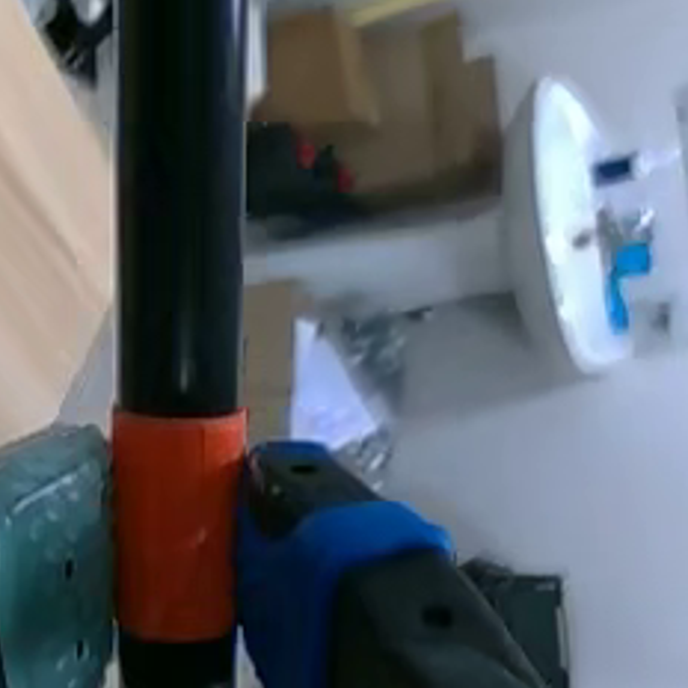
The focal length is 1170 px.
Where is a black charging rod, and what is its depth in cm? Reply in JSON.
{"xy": [176, 99], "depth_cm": 9.7}
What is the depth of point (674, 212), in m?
2.29
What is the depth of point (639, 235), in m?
2.31
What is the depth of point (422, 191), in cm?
230.6
